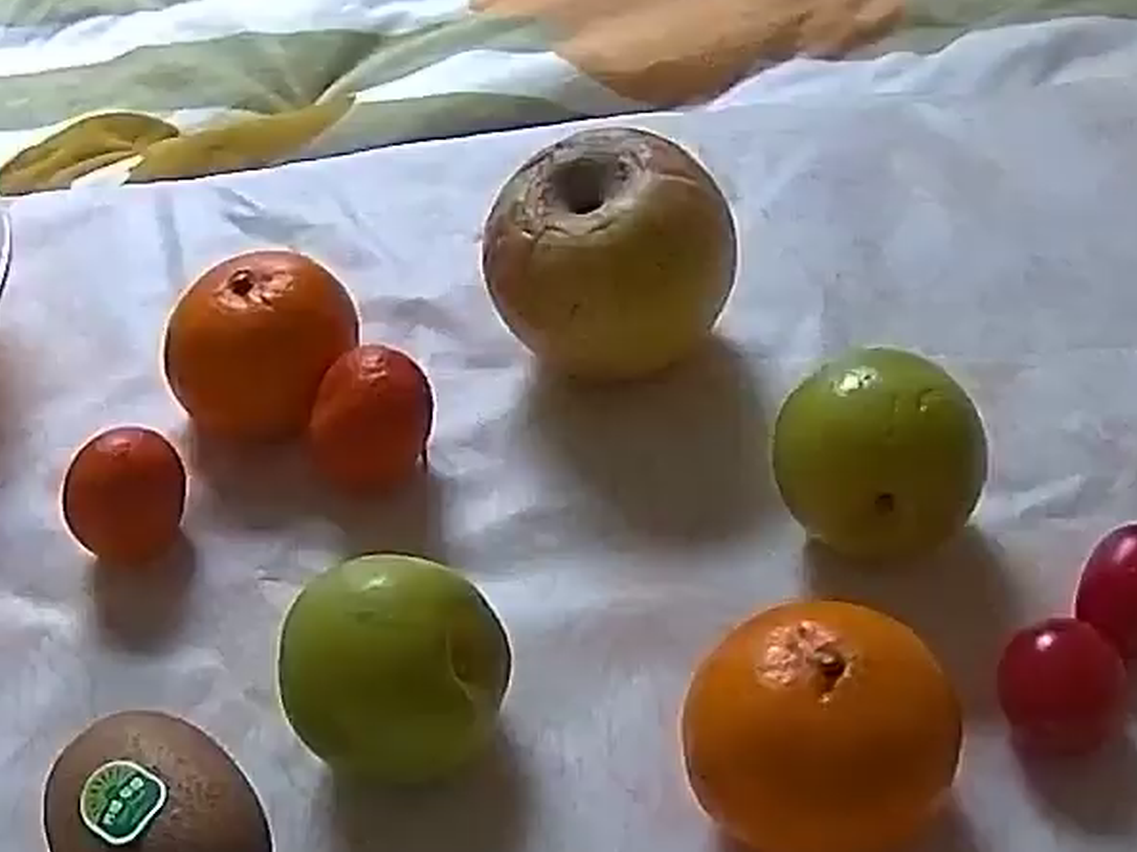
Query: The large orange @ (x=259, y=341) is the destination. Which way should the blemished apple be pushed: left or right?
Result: left
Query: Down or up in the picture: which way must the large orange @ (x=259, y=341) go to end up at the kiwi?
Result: down
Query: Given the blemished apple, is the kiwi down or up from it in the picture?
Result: down
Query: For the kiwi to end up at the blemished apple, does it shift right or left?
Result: right
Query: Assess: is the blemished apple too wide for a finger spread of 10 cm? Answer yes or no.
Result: No
